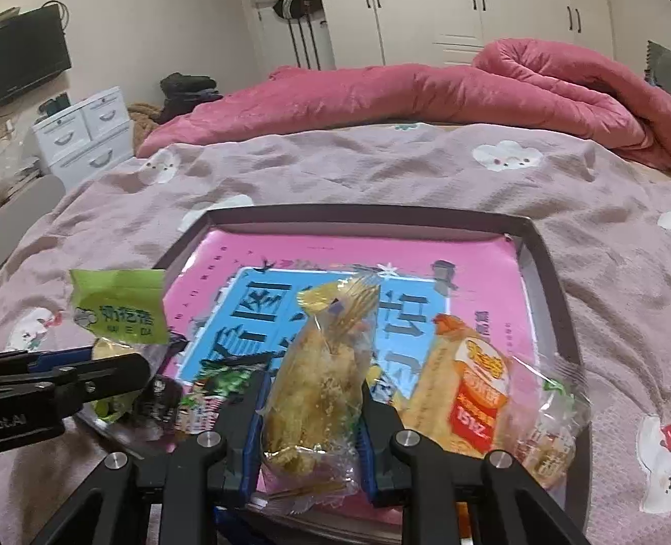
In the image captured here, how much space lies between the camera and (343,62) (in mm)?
2113

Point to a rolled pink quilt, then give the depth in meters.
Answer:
(465, 89), 0.523 meters

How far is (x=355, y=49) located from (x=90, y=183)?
232.8cm

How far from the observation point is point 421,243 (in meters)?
0.25

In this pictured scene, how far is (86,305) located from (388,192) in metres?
0.28

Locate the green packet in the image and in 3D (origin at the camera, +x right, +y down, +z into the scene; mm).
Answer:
(118, 309), at (-112, 18, 134)

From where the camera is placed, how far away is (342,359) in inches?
3.73

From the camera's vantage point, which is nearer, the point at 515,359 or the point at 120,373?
the point at 120,373

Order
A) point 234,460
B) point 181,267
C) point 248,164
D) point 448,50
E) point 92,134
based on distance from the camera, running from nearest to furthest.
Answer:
point 234,460
point 181,267
point 248,164
point 92,134
point 448,50

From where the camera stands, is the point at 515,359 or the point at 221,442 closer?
the point at 221,442

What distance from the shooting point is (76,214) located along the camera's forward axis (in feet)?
1.27

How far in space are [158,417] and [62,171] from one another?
1.45m

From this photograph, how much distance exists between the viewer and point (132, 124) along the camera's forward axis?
48.96 inches

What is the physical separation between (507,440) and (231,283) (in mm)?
221

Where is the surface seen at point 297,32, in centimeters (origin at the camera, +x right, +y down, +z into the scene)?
(-31.6, -244.6, 245.3)

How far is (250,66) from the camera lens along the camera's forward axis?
8.641ft

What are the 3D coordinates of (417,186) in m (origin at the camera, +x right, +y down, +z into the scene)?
(0.085, -0.088, 0.306)

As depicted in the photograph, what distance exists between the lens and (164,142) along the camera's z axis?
585 millimetres

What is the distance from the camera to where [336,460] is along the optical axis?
0.247 ft

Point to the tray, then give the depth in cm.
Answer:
(561, 329), 14.7 cm

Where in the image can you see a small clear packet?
[553,430]
